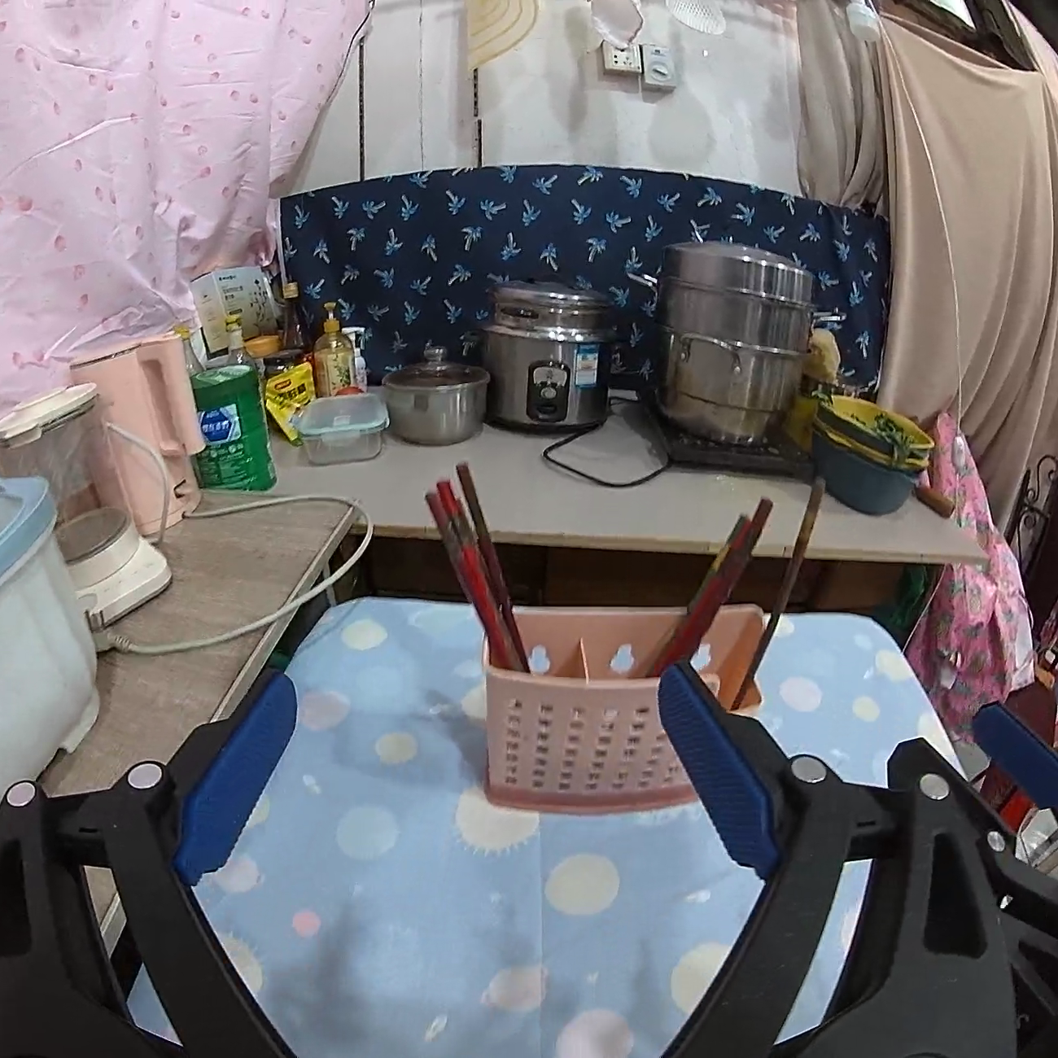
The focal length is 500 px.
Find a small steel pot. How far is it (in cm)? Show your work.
Position in the image: (433, 402)
Endpoints: (384, 396), (486, 396)
Span in the image = 486 - 384 = 102 px
True span ~ 17.4 cm
Depth = focal length * true span / span in the image = 500 * 17.4 / 102 = 85.3 cm
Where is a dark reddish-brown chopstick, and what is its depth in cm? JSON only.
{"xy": [505, 604], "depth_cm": 30.6}
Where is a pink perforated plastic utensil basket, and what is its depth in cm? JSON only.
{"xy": [578, 740], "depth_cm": 28.8}
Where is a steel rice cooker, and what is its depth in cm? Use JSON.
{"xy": [551, 336], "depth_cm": 77.8}
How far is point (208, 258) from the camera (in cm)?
80.8
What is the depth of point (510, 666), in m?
0.304
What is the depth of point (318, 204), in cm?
93.5
